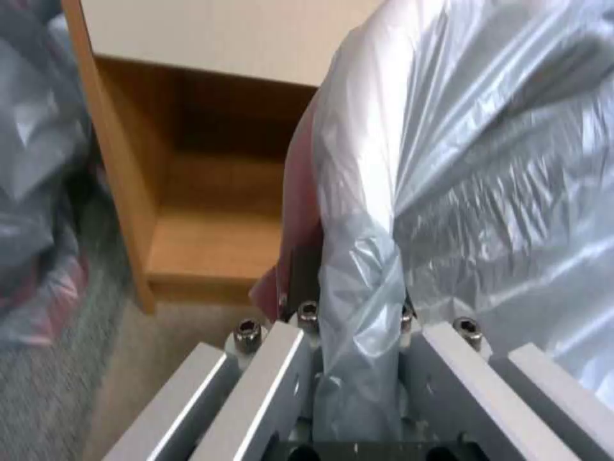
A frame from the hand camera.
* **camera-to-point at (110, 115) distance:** 10.8 inches.
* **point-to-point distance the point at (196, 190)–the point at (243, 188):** 2.8 inches.
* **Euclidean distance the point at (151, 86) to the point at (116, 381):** 10.9 inches.
